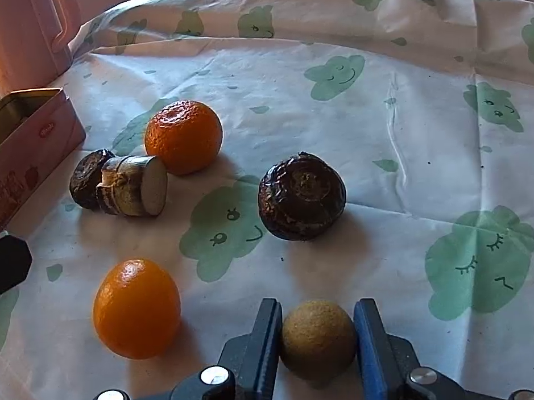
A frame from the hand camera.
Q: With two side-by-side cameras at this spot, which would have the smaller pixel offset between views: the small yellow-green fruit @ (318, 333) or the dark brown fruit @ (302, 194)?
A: The dark brown fruit
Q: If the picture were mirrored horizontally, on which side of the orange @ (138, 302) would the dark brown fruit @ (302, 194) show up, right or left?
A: Left
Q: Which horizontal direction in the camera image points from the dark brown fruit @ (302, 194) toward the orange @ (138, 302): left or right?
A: Left
